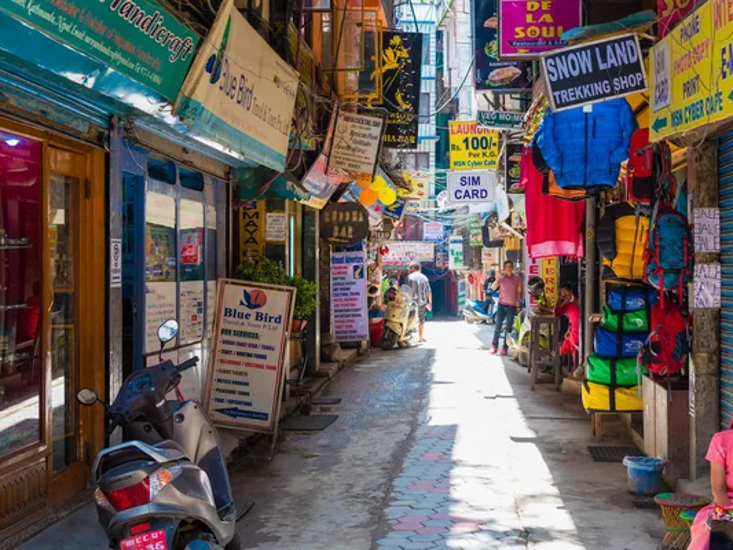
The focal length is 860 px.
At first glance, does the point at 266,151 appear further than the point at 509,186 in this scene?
No

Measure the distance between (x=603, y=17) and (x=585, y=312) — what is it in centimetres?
495

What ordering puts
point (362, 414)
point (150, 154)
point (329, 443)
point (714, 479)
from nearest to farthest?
1. point (714, 479)
2. point (150, 154)
3. point (329, 443)
4. point (362, 414)

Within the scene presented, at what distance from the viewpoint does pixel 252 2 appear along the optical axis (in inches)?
409

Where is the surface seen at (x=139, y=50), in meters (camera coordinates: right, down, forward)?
(-1.61, -1.60, 6.15)

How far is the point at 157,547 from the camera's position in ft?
13.2

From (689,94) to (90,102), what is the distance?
4.65 m

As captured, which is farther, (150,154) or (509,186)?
(509,186)

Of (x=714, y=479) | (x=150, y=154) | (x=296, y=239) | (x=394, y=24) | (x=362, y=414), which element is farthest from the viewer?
(x=394, y=24)

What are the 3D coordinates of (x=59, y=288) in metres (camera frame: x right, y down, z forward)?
(-2.42, 0.10, 6.83)

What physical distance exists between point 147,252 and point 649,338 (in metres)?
4.87

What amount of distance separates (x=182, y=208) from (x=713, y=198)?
5458 millimetres

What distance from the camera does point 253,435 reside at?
10137 mm

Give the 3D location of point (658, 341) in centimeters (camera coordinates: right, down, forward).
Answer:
(265, 61, 782)

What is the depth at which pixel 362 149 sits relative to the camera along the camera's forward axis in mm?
13243

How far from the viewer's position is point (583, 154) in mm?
8645

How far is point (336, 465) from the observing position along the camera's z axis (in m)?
9.01

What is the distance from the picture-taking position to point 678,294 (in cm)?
780

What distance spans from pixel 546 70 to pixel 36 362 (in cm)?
477

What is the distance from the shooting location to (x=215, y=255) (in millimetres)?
10916

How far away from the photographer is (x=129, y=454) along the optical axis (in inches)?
166

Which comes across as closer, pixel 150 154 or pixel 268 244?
pixel 150 154

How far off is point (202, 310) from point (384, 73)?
26.5ft
